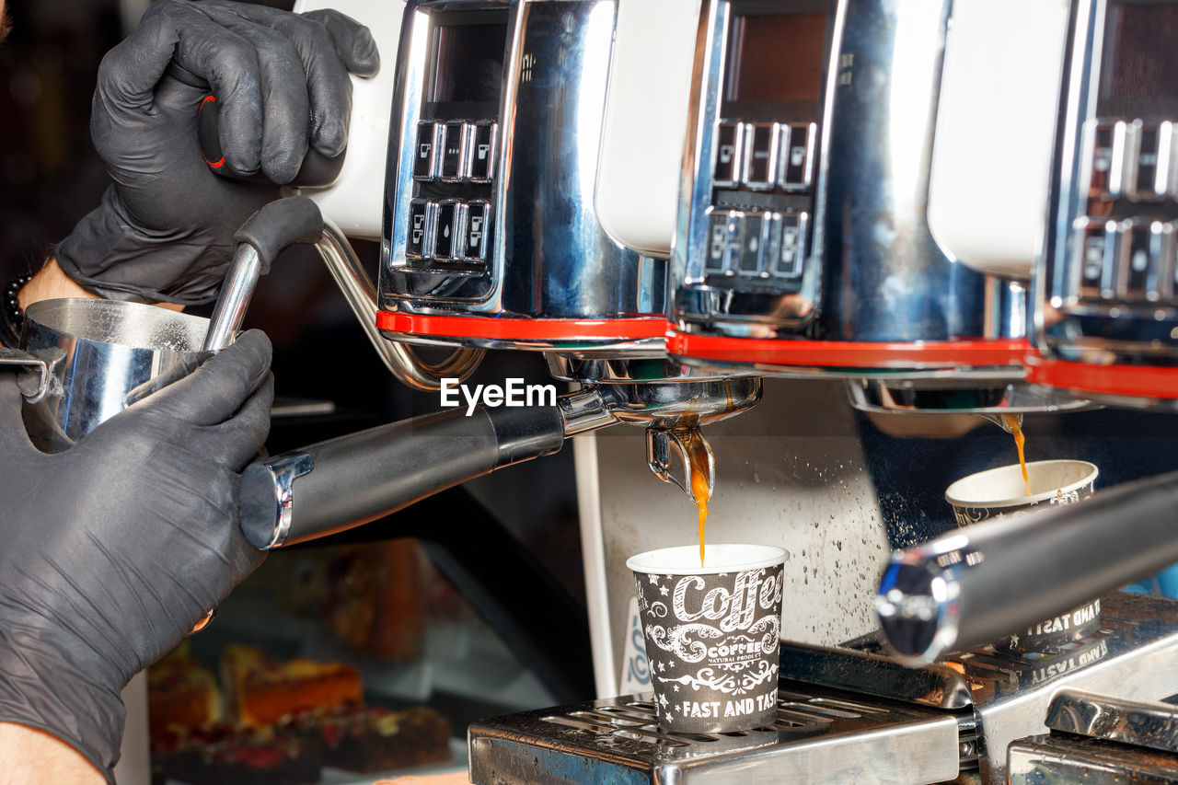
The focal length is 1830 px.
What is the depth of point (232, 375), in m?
1.017
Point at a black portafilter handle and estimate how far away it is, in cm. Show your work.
Pixel: (386, 469)
Edges: (238, 512), (560, 418)
Size in pixels = √((560 − 238)² + (512 − 418)²) = 335 px
True size ≈ 18.3 cm
Depth = focal length × true size ÷ size in pixels = 1830 × 18.3 ÷ 335 = 100.0 cm
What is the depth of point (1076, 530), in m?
0.686
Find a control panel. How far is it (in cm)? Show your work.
Pixel: (766, 146)
Edges: (749, 288), (782, 5)
Size in pixels = √((782 − 749)² + (288 − 5)²) = 285 px
True size ≈ 12.3 cm
Depth = focal length × true size ÷ size in pixels = 1830 × 12.3 ÷ 285 = 79.0 cm
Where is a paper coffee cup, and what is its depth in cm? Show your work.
Pixel: (1013, 503)
Edges: (1013, 466), (1060, 645)
Size in pixels = √((1060 − 1013)² + (645 − 466)²) = 185 px
True size ≈ 9.8 cm
Depth = focal length × true size ÷ size in pixels = 1830 × 9.8 ÷ 185 = 96.9 cm
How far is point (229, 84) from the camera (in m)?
1.048
